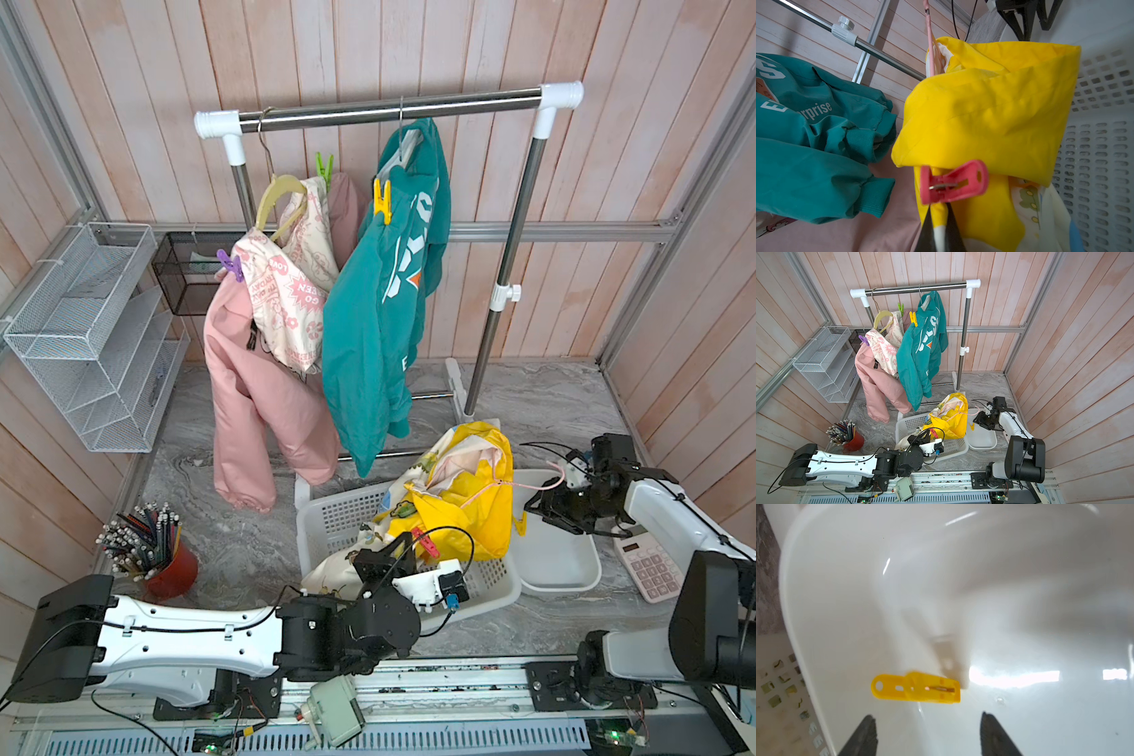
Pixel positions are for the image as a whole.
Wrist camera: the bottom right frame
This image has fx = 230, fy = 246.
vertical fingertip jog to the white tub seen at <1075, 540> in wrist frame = 64 mm up
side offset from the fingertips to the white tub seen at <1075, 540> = 65 mm right
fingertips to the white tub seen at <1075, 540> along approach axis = 41 mm
